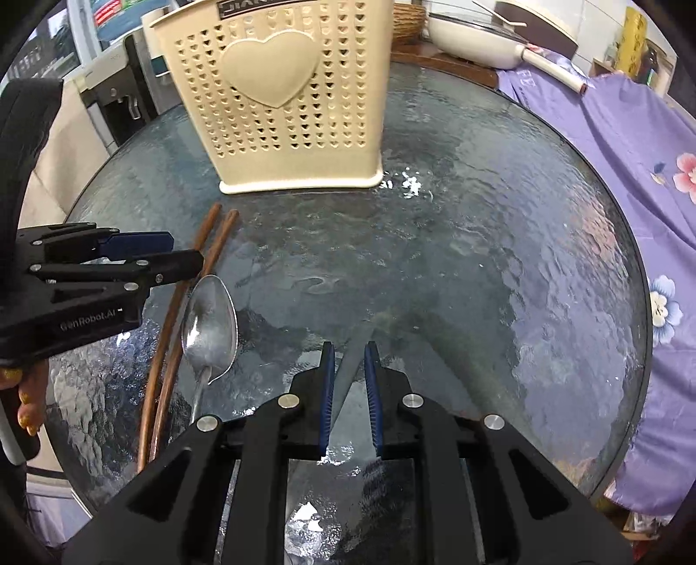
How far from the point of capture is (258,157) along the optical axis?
17.1 centimetres

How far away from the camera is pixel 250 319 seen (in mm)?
145

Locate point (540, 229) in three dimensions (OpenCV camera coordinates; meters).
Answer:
(0.158, -0.042, 0.174)

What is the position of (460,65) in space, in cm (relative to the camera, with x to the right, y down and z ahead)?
(27.7, -52.4, 45.0)

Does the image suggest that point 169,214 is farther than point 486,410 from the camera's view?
Yes

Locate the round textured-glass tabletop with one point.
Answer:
(478, 243)

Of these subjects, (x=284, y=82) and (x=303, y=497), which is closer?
(x=303, y=497)

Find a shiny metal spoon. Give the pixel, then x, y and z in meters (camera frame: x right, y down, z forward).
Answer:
(211, 321), at (-0.069, 0.021, 0.122)

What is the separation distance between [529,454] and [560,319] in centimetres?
13.0

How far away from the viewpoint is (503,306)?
0.470 feet

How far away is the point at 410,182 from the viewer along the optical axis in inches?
7.81

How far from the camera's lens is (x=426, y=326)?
14.0cm

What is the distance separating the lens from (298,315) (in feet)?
0.476

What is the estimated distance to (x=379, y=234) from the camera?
172 mm

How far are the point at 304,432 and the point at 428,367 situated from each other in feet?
0.266

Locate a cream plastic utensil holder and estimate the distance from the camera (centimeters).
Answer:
(287,108), 13.8 centimeters

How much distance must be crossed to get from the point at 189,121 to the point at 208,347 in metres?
0.384

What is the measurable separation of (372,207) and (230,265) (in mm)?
105

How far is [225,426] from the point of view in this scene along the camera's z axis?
0.218 ft

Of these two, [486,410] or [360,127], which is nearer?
[486,410]
